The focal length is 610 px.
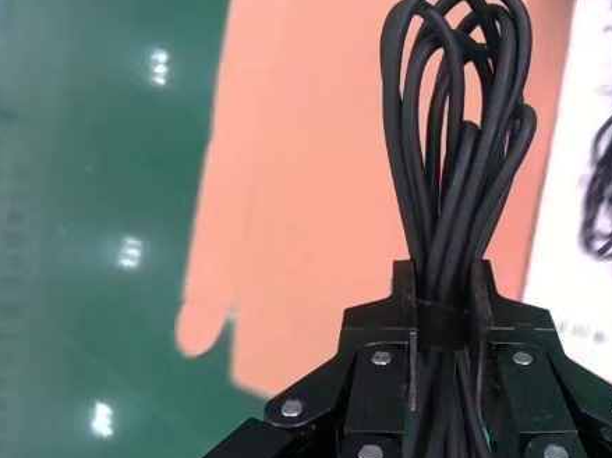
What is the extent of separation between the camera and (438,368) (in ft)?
0.483

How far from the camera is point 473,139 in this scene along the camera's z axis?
149mm

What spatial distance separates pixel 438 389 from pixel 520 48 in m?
0.088

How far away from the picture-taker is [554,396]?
100 mm

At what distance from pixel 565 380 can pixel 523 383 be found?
0.010m

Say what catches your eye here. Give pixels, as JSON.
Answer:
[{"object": "looped black data cable", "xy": [453, 110]}]

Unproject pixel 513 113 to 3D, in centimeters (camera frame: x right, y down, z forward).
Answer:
(5.3, -2.9, 14.9)

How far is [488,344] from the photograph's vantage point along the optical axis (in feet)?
0.408

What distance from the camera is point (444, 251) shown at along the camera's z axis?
0.150m

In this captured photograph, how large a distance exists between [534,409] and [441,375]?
50 mm

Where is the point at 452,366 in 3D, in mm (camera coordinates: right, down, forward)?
(37, 35, 147)

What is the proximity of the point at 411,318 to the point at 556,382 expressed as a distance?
0.036m

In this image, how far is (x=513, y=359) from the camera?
4.47 inches

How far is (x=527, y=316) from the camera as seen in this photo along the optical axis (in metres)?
0.132

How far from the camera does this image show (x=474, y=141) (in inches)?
5.86
